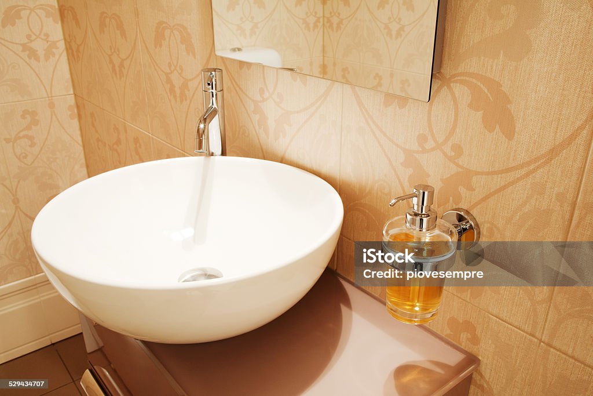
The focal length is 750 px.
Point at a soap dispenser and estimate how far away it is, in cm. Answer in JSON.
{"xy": [425, 253], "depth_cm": 86.7}
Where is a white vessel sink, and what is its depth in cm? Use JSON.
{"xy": [186, 240], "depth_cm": 115.7}
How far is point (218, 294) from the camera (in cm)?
83.1
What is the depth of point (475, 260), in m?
0.938
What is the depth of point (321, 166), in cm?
112.2
